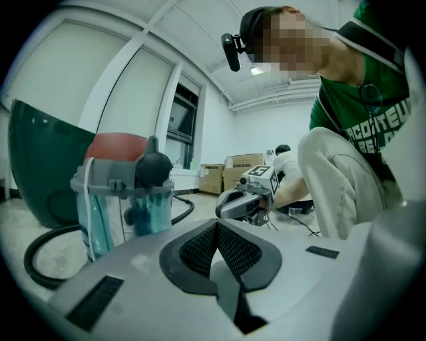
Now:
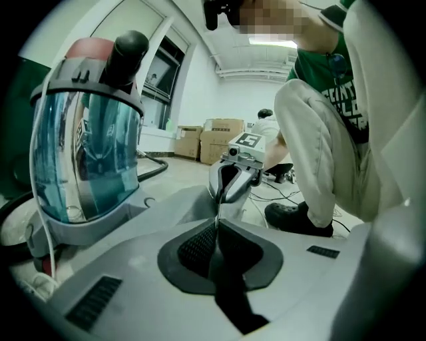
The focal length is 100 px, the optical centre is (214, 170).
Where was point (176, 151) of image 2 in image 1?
[200, 187]
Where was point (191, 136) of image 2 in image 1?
[214, 174]
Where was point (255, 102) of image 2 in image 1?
[270, 128]
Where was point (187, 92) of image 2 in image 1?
[206, 132]
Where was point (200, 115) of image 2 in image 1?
[219, 152]
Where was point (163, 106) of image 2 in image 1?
[186, 146]
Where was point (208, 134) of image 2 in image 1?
[230, 171]
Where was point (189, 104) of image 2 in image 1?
[209, 142]
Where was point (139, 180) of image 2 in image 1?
[172, 223]
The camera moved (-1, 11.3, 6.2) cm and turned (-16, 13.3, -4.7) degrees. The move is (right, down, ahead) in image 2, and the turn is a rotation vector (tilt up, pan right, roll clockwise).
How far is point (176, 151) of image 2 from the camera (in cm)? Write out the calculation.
Match in image 1: (200, 187)
Lens distortion: small
With the camera's turn undone = (200, 187) rotated by (16, -13.3, 4.7) degrees = (175, 157)
Disparity in y = 157 - 151 = 6 px, too small to triangulate
Depth ≈ 158.2 cm
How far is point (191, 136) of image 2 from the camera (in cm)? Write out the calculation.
Match in image 1: (214, 174)
Lens distortion: small
With the camera's turn undone = (214, 174) rotated by (16, -13.3, 4.7) degrees = (191, 144)
Disparity in y = 144 - 136 = 8 px, too small to triangulate
Depth ≈ 141.2 cm
